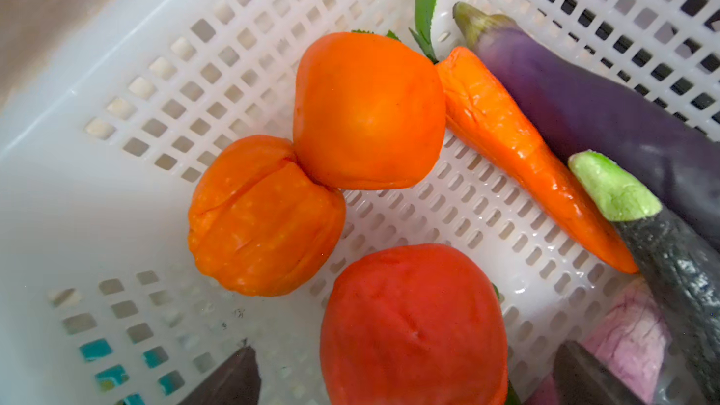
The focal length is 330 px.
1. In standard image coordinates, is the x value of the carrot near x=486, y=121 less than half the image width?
no
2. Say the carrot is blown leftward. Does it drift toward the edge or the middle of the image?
the middle
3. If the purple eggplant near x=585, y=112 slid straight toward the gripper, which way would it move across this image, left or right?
left
